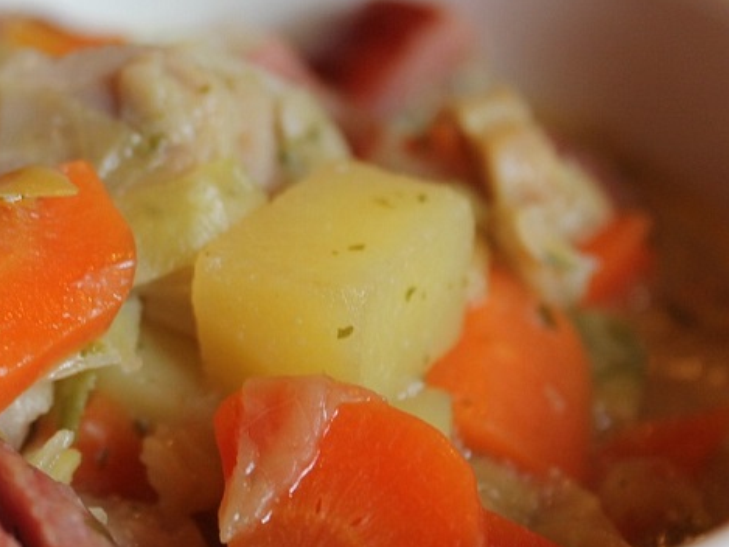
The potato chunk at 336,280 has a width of 2 cm.
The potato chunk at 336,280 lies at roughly 16 cm from the camera.
